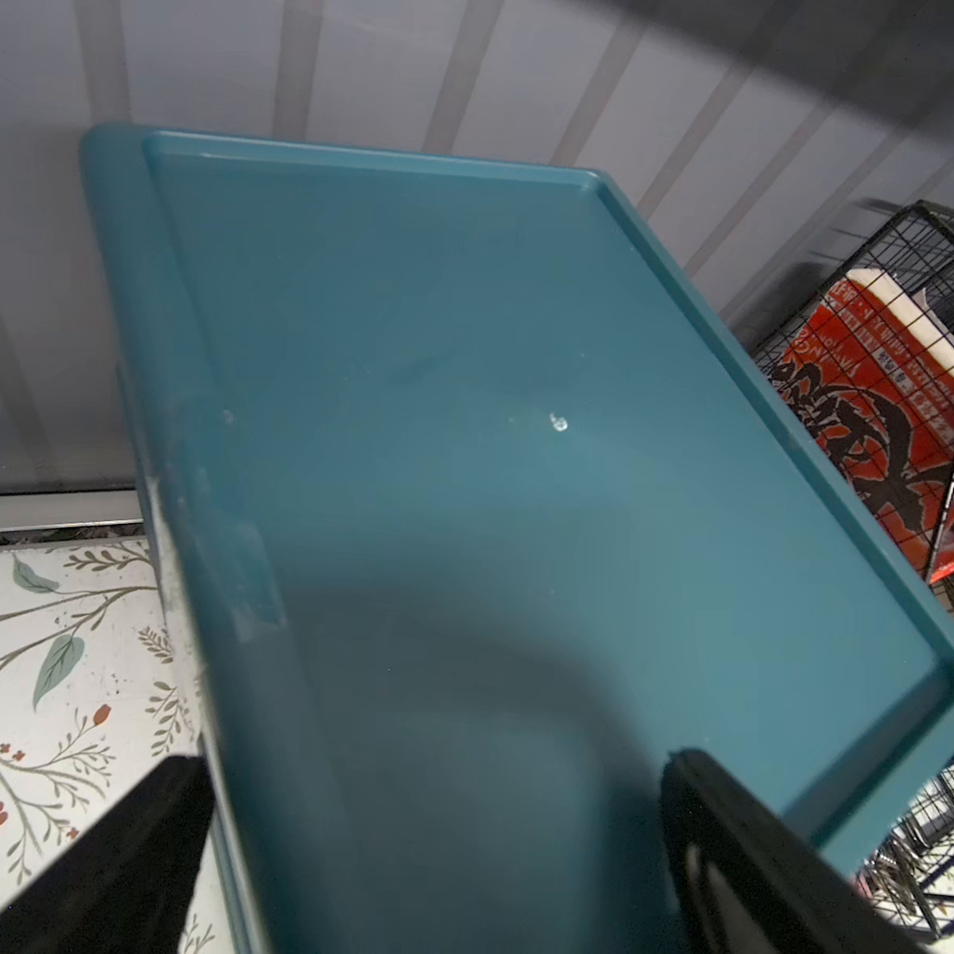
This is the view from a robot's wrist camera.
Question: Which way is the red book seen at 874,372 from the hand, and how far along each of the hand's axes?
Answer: Right 9.7 inches, up 0.1 inches and forward 8.7 inches.

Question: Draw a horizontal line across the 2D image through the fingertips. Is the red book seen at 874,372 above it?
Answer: Yes.

